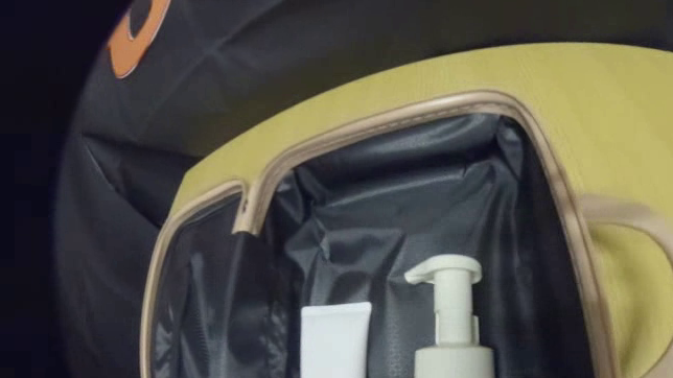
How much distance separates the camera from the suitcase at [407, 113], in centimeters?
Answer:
25.0 centimeters
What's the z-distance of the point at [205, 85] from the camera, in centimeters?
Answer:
54.4 centimeters
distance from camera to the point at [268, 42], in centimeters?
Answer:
45.1 centimeters
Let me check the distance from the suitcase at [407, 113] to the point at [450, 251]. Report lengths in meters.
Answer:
0.127 meters
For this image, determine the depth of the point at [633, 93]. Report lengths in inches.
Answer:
9.4 inches
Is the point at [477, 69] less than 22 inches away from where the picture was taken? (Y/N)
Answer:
Y
